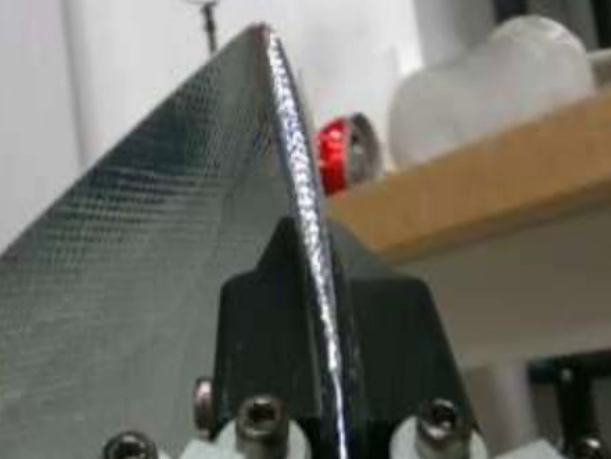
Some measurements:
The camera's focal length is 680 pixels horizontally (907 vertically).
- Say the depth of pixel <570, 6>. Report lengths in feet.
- 4.4 ft.
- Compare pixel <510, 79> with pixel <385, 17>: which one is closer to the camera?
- Pixel <510, 79>.
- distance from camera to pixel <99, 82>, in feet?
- 5.1 ft.
